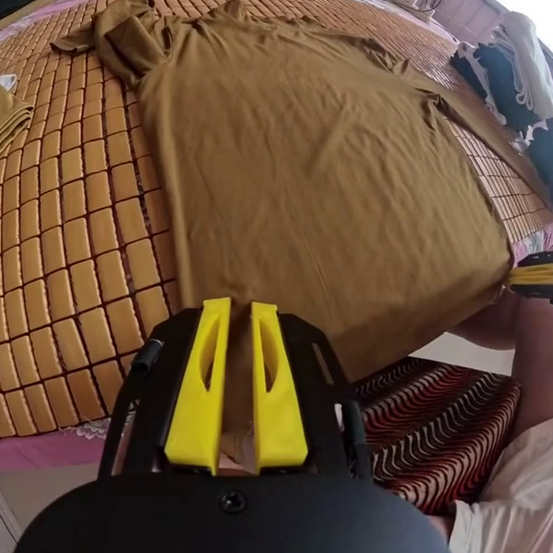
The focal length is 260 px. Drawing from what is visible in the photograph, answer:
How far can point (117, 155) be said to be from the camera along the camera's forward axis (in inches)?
7.04

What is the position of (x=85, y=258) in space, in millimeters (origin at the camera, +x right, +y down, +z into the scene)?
(-138, -16, 153)

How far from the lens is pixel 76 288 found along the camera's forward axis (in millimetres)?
147

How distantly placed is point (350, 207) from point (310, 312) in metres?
0.104

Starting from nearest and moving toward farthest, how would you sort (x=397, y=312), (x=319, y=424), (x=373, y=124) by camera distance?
1. (x=319, y=424)
2. (x=397, y=312)
3. (x=373, y=124)

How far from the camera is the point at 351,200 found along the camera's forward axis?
22.6 cm

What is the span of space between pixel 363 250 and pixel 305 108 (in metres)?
0.164

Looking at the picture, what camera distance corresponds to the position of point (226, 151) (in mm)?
203

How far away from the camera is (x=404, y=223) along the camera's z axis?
237mm

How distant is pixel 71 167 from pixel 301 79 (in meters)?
0.267

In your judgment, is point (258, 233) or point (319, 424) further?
point (258, 233)

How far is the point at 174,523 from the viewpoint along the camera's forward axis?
3.4 cm

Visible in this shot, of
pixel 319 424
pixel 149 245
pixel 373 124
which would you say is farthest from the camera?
pixel 373 124

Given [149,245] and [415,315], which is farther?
[415,315]

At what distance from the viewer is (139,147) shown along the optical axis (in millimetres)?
186

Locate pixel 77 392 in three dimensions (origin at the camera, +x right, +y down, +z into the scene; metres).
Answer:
(-0.135, 0.078, 0.130)

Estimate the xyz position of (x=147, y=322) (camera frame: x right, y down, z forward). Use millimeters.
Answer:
(-86, 30, 155)

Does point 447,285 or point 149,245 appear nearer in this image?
point 149,245

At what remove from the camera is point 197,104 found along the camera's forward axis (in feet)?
0.688

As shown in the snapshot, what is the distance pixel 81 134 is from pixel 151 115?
0.071 meters

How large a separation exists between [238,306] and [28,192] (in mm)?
212

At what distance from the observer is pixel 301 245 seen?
0.654ft

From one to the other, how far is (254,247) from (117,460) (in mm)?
159
